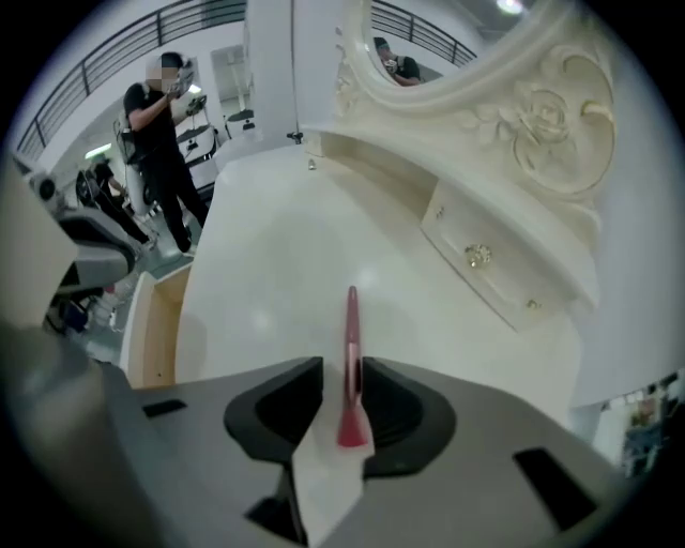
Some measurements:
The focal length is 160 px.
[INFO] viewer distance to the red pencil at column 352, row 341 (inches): 4.6
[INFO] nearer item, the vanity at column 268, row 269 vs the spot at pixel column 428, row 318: spot at pixel column 428, row 318
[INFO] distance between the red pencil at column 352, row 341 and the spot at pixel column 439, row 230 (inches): 6.0
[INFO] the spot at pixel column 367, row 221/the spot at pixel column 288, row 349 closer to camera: spot at pixel column 288, row 349
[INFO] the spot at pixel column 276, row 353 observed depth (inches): 4.5
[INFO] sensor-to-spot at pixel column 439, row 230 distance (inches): 6.5
